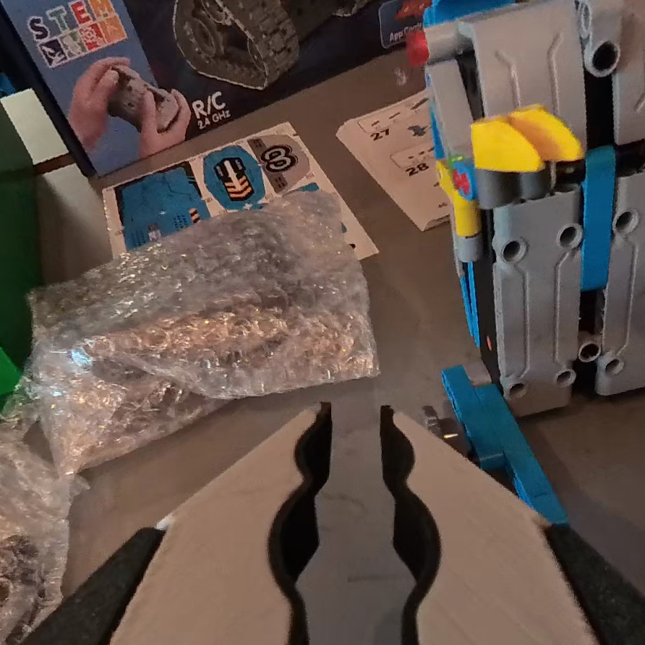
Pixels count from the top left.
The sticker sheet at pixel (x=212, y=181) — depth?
I'd estimate 39.7cm.
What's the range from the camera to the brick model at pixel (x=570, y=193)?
The depth is 16.3cm.
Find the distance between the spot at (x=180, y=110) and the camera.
43.7cm, roughly.
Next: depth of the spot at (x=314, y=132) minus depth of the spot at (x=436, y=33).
It's 24.6cm deeper.
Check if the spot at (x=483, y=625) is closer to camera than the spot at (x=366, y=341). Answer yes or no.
Yes.
